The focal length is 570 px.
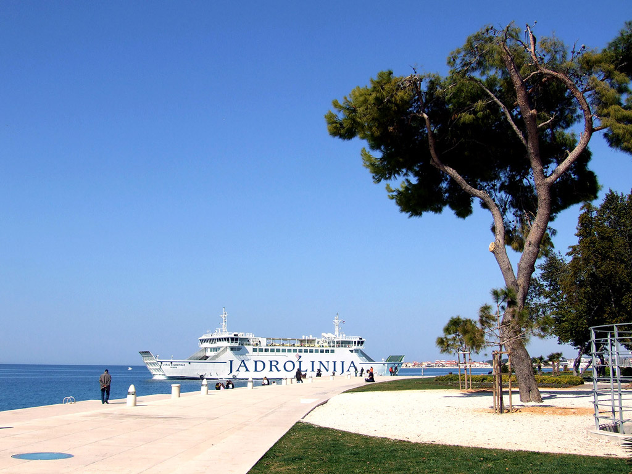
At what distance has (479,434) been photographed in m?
12.1

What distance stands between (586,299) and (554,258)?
54.6 ft

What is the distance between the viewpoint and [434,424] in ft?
45.2

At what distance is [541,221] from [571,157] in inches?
105

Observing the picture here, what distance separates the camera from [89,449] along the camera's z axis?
9.73 metres

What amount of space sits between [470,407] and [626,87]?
13.3m

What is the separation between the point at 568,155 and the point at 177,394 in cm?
1827

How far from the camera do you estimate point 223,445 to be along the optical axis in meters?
10.3

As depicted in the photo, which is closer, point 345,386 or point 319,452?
point 319,452

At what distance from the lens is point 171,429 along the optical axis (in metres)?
12.7

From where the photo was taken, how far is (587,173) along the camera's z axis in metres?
24.1

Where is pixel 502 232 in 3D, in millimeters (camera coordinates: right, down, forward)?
(7060, -176, 21641)

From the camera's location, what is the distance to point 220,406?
792 inches

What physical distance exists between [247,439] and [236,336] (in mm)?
62528

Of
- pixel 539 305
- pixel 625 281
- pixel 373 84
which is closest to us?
pixel 373 84

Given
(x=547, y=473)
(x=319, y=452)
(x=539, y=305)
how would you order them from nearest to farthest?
(x=547, y=473), (x=319, y=452), (x=539, y=305)

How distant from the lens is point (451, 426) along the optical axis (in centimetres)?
1348

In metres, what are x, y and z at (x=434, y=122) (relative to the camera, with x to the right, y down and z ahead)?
(5.14, -4.95, 24.69)

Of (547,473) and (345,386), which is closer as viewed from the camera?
(547,473)

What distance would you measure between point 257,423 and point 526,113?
1483 cm

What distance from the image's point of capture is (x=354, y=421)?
1459 centimetres

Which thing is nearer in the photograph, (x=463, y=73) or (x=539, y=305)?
(x=463, y=73)

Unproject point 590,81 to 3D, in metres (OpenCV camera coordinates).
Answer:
(10.16, -5.76, 21.08)
